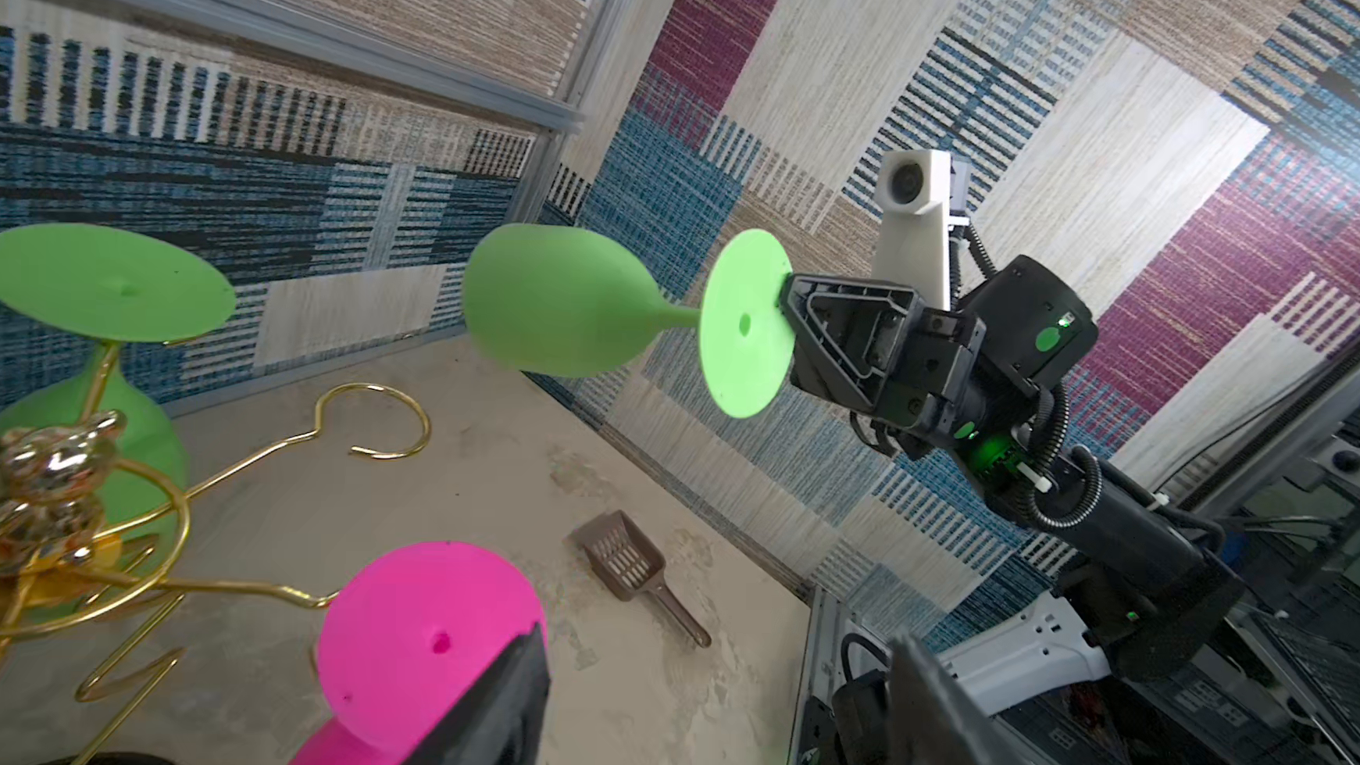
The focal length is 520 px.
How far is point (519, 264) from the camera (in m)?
0.271
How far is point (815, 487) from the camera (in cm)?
84.6
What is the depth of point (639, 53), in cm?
76.7
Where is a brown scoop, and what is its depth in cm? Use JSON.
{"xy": [629, 564], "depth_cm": 67.7}
